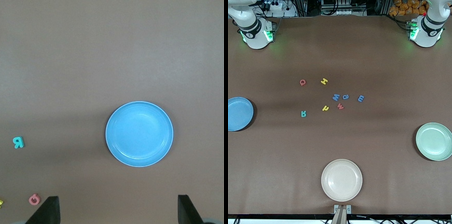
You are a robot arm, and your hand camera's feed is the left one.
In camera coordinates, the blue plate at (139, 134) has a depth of 60.3 centimeters.
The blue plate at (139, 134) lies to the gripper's right.
